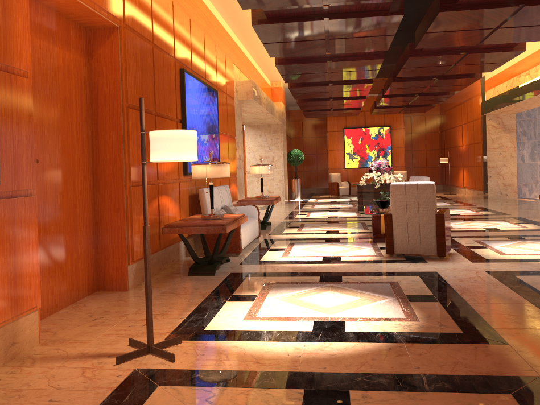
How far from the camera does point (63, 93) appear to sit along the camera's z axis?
452 centimetres

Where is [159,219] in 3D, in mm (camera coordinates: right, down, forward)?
(-1292, 195, 5916)

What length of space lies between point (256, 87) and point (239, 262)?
19.8 feet

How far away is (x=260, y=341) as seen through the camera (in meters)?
3.50

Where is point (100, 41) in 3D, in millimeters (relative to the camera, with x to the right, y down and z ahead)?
(-1692, -1603, 4960)

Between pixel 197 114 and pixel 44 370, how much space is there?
4912 mm

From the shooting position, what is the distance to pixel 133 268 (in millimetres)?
5240

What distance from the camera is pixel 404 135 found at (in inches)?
915

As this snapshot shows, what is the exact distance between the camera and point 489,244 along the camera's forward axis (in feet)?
23.9

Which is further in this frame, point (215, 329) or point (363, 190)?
point (363, 190)

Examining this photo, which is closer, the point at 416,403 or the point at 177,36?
the point at 416,403

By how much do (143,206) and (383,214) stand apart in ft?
15.4

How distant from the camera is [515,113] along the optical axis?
16.1 metres

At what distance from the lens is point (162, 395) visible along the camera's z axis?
8.86 feet

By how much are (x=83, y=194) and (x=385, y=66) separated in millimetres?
11998

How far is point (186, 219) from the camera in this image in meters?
6.12

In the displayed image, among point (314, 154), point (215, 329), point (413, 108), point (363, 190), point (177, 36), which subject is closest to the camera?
point (215, 329)

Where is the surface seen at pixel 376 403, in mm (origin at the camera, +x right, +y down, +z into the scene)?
(528, 988, 2537)

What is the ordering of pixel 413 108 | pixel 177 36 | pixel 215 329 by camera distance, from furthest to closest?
pixel 413 108 > pixel 177 36 > pixel 215 329

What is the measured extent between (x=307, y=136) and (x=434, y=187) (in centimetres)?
1799

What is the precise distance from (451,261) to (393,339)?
2.96 metres

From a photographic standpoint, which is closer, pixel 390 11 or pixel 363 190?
pixel 390 11

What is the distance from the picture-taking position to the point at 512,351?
10.4 ft
